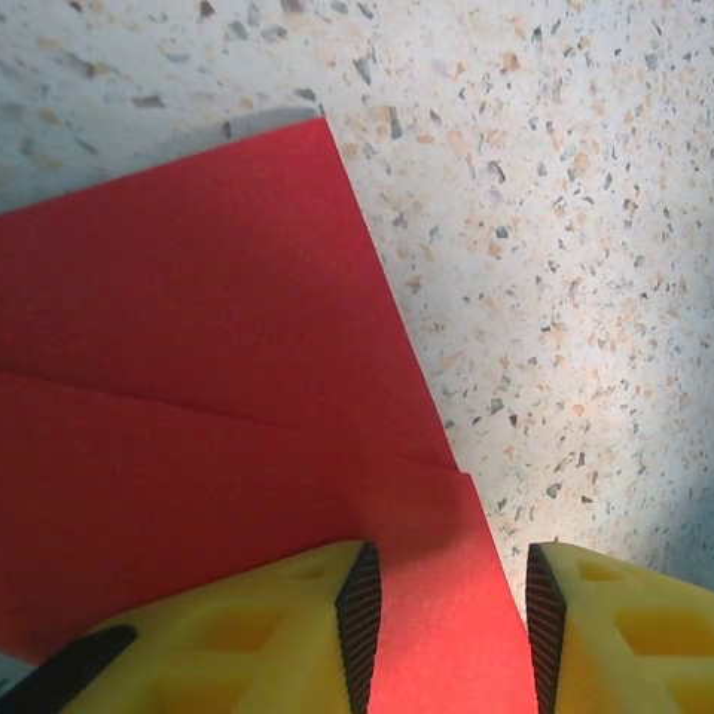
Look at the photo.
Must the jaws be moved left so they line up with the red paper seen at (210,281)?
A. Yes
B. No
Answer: A
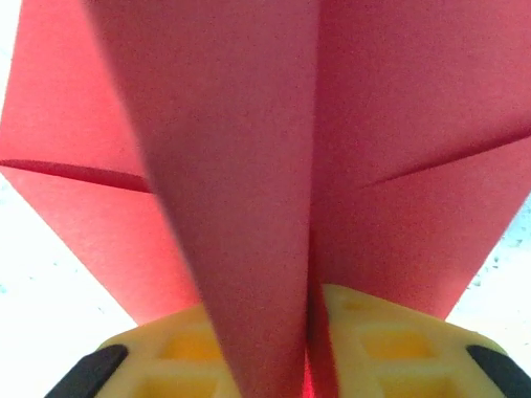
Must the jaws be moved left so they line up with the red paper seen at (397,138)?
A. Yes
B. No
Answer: B
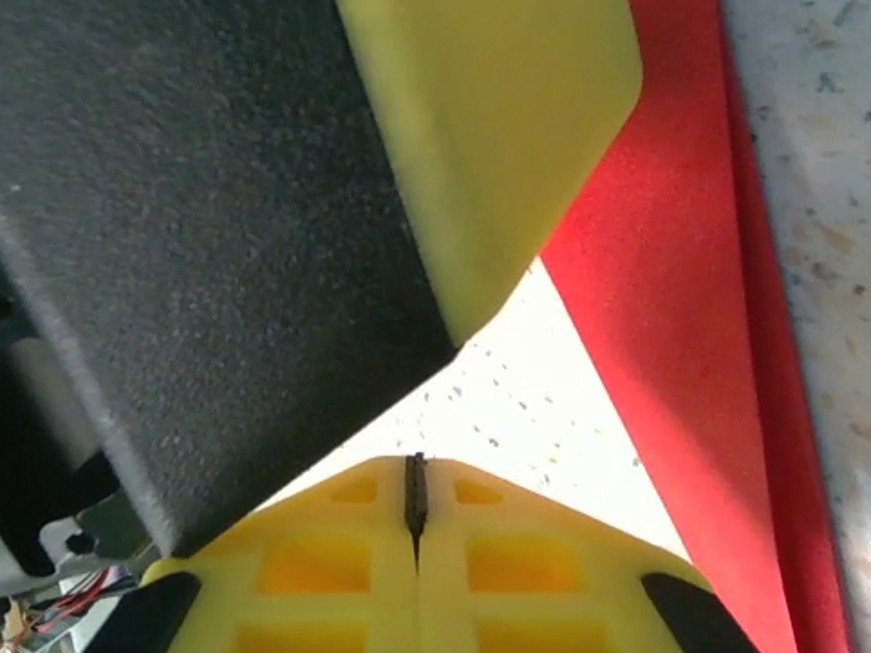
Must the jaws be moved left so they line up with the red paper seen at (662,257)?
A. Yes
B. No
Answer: B
